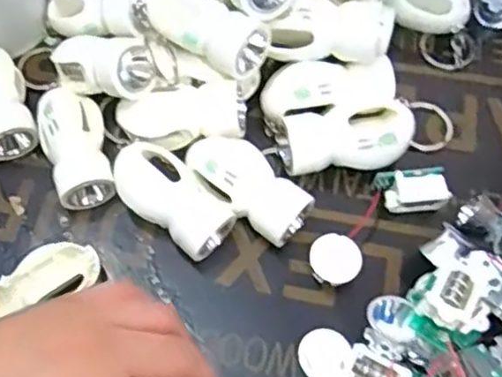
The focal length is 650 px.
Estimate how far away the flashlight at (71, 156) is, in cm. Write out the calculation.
Edge pixels: (61, 87), (83, 210)
True size ≈ 6.6 cm
Size in the image = √((83 − 61)² + (210 − 87)²) = 125 px
Depth = focal length × true size / size in the image = 650 × 6.6 / 125 = 34.3 cm
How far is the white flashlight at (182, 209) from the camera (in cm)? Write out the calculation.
Edge pixels: (118, 152), (222, 241)
True size ≈ 6.9 cm
Size in the image = √((222 − 118)² + (241 − 152)²) = 137 px
Depth = focal length × true size / size in the image = 650 × 6.9 / 137 = 32.7 cm
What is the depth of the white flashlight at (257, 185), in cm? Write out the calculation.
Edge pixels: (199, 140), (300, 228)
True size ≈ 6.7 cm
Size in the image = √((300 − 199)² + (228 − 140)²) = 134 px
Depth = focal length × true size / size in the image = 650 × 6.7 / 134 = 32.5 cm
